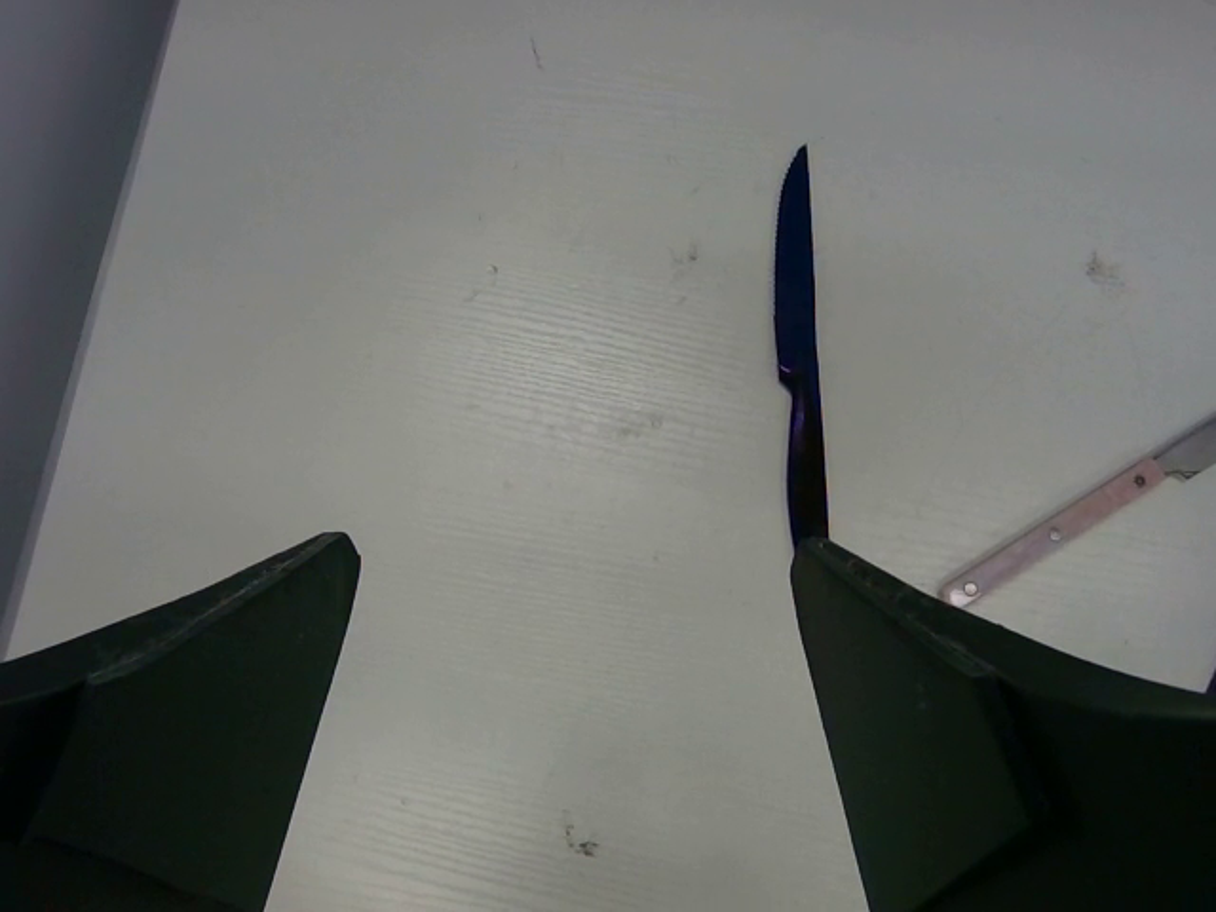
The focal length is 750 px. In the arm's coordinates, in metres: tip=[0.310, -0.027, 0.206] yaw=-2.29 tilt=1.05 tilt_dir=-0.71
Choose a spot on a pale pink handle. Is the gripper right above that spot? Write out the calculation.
Pale pink handle: at (1129, 485)
Where the gripper would land: (594, 576)
Gap right in the picture ≈ 0.242 m
Gap up in the picture ≈ 0.041 m
Picture right, in the arm's axes = (cos(yaw), sin(yaw)) = (cos(-2.29), sin(-2.29)) = (-0.659, -0.752)
Picture up, in the arm's axes = (-sin(yaw), cos(yaw)) = (0.752, -0.659)
Move = gap right × picture right + gap up × picture up = 0.242 × (-0.659, -0.752) + 0.041 × (0.752, -0.659) = (-0.129, -0.209) m
New position = tip + move = (0.310, -0.027) + (-0.129, -0.209) = (0.181, -0.236) m
Distance to move = √((-0.129)² + (-0.209)²) = 0.246 m
Lined up (within 0.02 m)? 0.246 ≥ 0.02, so no
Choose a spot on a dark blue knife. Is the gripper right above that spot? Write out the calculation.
Dark blue knife: at (795, 247)
Where the gripper would land: (594, 576)
Gap right in the picture ≈ 0.095 m
Gap up in the picture ≈ 0.155 m
Picture right, in the arm's axes = (cos(yaw), sin(yaw)) = (cos(-2.29), sin(-2.29)) = (-0.659, -0.752)
Picture up, in the arm's axes = (-sin(yaw), cos(yaw)) = (0.752, -0.659)
Move = gap right × picture right + gap up × picture up = 0.095 × (-0.659, -0.752) + 0.155 × (0.752, -0.659) = (0.054, -0.174) m
New position = tip + move = (0.310, -0.027) + (0.054, -0.174) = (0.364, -0.201) m
Distance to move = √(0.054² + (-0.174)²) = 0.182 m
Lined up (within 0.02 m)? 0.182 ≥ 0.02, so no
